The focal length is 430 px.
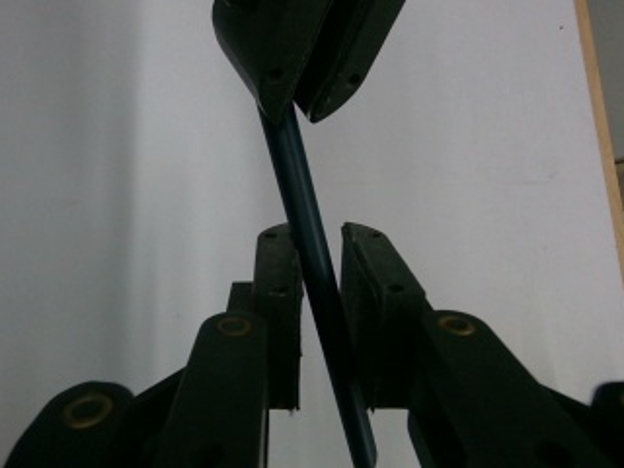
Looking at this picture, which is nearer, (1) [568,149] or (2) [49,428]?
(2) [49,428]

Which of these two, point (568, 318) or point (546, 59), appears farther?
point (546, 59)

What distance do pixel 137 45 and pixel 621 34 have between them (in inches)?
61.89

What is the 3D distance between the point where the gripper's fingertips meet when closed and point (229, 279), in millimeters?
63

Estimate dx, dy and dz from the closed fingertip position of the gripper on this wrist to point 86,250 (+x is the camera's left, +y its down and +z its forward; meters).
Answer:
(0.076, -0.001, 0.023)

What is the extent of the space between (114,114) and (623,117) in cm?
152.8

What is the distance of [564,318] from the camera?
311 mm

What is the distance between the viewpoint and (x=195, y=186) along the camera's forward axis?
0.536 feet

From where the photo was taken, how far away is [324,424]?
0.18 metres

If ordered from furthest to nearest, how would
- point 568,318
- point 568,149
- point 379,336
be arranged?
point 568,149 → point 568,318 → point 379,336

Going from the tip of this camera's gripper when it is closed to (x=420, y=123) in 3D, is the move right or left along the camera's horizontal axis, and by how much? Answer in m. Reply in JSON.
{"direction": "right", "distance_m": 0.063}

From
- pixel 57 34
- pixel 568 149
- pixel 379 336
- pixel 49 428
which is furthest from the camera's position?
pixel 568 149

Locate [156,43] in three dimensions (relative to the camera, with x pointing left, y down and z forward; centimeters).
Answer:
(6.2, -7.6, 16.4)

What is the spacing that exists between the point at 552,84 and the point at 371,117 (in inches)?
9.20

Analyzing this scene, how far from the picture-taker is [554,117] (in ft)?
1.19

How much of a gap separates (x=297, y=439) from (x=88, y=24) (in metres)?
0.18

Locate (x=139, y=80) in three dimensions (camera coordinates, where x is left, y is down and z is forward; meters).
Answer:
(0.066, -0.059, 0.157)

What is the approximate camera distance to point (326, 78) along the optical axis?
0.08 meters

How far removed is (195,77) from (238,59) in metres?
0.10

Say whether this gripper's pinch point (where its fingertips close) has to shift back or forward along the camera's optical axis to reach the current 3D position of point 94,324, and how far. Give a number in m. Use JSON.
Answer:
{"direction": "forward", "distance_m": 0.021}

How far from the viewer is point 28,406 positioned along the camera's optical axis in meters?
0.12

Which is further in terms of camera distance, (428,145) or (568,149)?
(568,149)

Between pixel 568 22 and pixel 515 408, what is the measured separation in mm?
483

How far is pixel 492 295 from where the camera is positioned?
0.872ft

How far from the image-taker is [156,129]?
0.518 feet

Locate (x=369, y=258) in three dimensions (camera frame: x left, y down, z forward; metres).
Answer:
(-0.010, 0.005, 0.079)

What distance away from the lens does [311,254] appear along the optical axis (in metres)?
0.08
